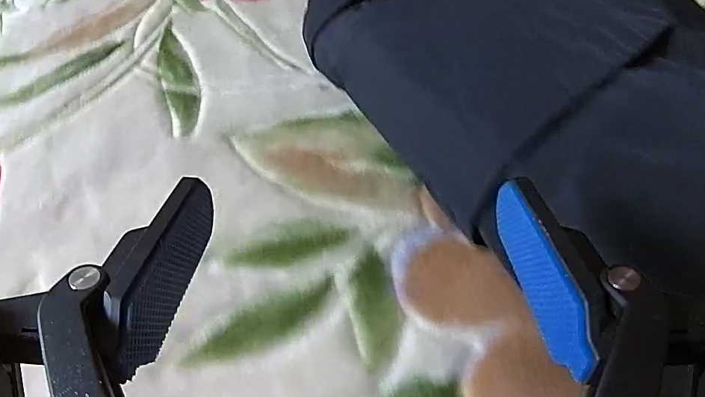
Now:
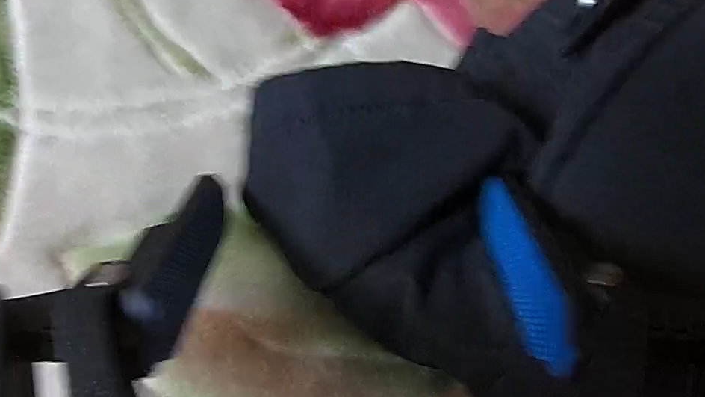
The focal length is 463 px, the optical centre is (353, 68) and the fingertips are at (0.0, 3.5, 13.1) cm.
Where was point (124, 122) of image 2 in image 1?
[258, 87]
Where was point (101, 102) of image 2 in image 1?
[244, 80]
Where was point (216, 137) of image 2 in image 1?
[309, 92]
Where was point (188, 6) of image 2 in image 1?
[288, 42]
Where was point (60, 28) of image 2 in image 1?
[217, 51]
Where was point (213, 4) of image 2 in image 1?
[301, 41]
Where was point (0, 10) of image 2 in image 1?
[175, 45]
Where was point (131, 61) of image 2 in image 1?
[260, 64]
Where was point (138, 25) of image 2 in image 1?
[261, 49]
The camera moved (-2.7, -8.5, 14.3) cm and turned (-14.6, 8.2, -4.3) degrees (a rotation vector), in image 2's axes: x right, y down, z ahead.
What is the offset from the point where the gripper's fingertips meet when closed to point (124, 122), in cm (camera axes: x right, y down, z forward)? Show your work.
In image 1: (258, 87)
Lens distortion: large, but it mostly cancels out here
Without the rotation = (258, 87) rotated by (14.6, -8.2, 4.3) degrees = (186, -45)
Shift in y = -45 − 122 = -167 px
Pixels from centre = -45 − 68 = -113 px
Depth = (focal length × move down − pixels from centre × move ahead) ÷ shift = (463 × (-8.5) − (-113) × 14.3) ÷ (-167) = (-3935.5 − (-1615.9)) ÷ (-167) = -2319.6 ÷ (-167) = 13.9 cm
Right of the camera ≈ -7.6 cm
Down from the camera ≈ 1.8 cm
From the fingertips = (right, down, depth) − fingertips = (-7.6, 1.8, 13.9) − (0.0, 3.5, 13.1) = (-7.6, -1.7, 0.8) cm
Between the fingers? no
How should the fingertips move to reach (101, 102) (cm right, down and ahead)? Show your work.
In image 1: (244, 80)
Lens distortion: large, but it mostly cancels out here
Without the rotation = (244, 80) rotated by (14.6, -8.2, 4.3) degrees = (170, -54)
Shift in y = -54 − 102 = -156 px
Pixels from centre = -54 − 68 = -122 px
Depth = (focal length × move down − pixels from centre × move ahead) ÷ shift = (463 × (-8.5) − (-122) × 14.3) ÷ (-156) = (-3935.5 − (-1744.6)) ÷ (-156) = -2190.9 ÷ (-156) = 14.0 cm
Right of the camera ≈ -8.5 cm
Down from the camera ≈ 1.1 cm
From the fingertips = (right, down, depth) − fingertips = (-8.5, 1.1, 14.0) − (0.0, 3.5, 13.1) = (-8.5, -2.4, 0.9) cm
Between the fingers? no
